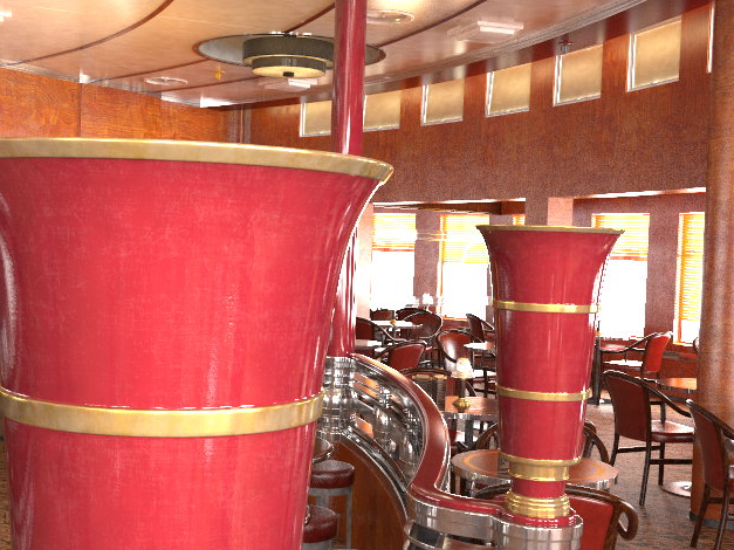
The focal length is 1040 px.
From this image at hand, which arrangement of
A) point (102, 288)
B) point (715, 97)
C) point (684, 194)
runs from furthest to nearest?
point (684, 194), point (715, 97), point (102, 288)

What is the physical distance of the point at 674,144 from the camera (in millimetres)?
7714

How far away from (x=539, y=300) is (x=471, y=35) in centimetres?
540

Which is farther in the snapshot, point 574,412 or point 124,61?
point 124,61

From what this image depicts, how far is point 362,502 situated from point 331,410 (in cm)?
79

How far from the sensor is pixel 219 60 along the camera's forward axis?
30.6 feet

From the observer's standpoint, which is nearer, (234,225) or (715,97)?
(234,225)

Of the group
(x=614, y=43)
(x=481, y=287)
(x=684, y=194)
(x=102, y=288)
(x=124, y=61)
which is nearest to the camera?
(x=102, y=288)

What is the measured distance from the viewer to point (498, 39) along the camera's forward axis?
7.79m

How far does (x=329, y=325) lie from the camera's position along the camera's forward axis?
886 millimetres

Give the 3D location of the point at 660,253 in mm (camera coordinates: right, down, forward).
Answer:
(3254, -238, 11767)

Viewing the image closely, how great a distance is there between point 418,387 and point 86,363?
4.43 meters

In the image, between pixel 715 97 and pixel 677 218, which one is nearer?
pixel 715 97

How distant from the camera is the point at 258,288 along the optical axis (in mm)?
785

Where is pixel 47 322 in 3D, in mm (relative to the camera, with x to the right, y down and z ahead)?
(-242, 36, 773)

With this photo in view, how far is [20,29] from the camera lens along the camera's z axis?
26.8 ft

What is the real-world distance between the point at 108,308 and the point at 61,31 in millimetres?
8022

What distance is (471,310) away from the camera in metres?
13.3

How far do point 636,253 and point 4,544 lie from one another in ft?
26.5

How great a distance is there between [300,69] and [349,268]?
2.74 meters

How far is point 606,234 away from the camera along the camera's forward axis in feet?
8.70

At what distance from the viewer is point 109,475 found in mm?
773

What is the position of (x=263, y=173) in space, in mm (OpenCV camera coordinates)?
(-75, -73, 750)
